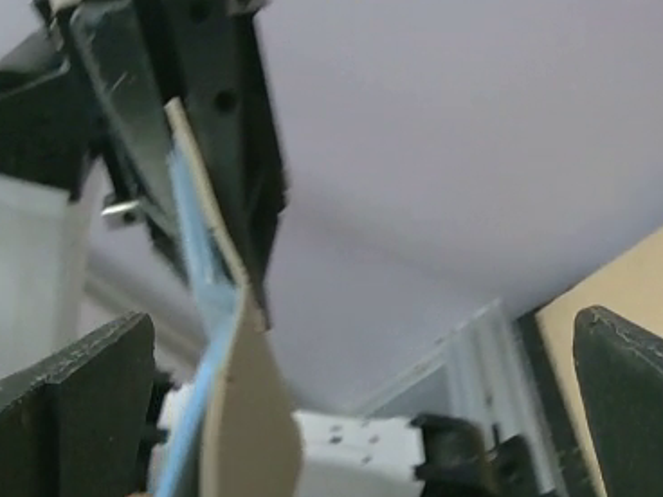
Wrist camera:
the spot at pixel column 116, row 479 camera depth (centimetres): 12.8
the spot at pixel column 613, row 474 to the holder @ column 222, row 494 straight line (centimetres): 8.2
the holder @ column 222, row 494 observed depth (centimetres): 15.6
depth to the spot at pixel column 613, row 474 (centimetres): 12.3
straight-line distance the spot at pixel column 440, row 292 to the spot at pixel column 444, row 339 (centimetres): 7.3
